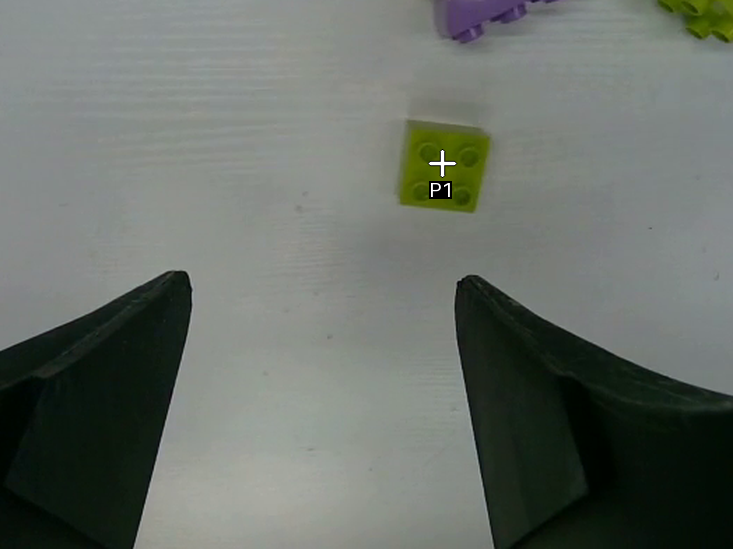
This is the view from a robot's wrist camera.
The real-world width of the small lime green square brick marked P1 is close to 0.032 meters.
